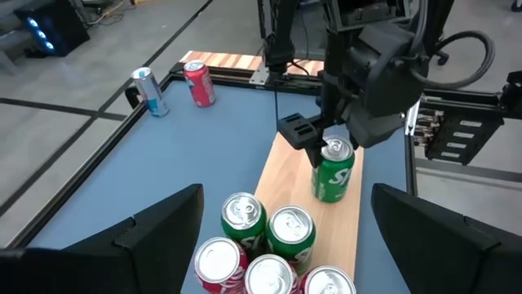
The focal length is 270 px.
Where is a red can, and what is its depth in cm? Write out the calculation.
Position in the image: (196, 73)
Opposite edges: (192, 61), (208, 105)
Size in the image = sqrt((208 - 192)^2 + (105 - 61)^2) = 47 px
True size ≈ 13.1 cm
Depth = focal length * true size / size in the image = 270 * 13.1 / 47 = 75.3 cm
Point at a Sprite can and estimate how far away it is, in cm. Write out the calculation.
Position in the image: (243, 212)
Opposite edges: (243, 193), (243, 247)
Size in the image = 247 - 193 = 54 px
True size ≈ 7.1 cm
Depth = focal length * true size / size in the image = 270 * 7.1 / 54 = 35.5 cm
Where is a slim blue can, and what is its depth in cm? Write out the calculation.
Position in the image: (142, 76)
Opposite edges: (139, 69), (162, 116)
Size in the image = sqrt((162 - 139)^2 + (116 - 69)^2) = 52 px
True size ≈ 14.3 cm
Depth = focal length * true size / size in the image = 270 * 14.3 / 52 = 74.2 cm
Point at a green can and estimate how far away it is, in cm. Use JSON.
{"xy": [330, 175], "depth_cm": 41.4}
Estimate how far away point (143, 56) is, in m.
3.019
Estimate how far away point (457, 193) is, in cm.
161.2
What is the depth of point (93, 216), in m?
0.566
